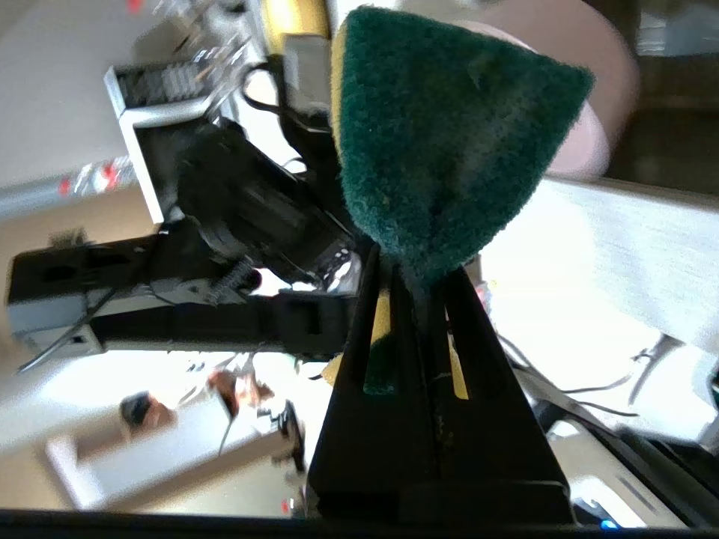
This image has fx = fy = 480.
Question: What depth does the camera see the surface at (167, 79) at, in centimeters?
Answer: 116.6 centimeters

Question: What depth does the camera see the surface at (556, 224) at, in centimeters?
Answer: 40.2 centimeters

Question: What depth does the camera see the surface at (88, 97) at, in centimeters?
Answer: 147.8 centimeters

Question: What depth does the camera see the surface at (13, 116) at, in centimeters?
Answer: 144.5 centimeters

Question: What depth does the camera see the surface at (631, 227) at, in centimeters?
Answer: 33.8 centimeters

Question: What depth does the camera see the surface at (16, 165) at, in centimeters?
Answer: 147.9 centimeters

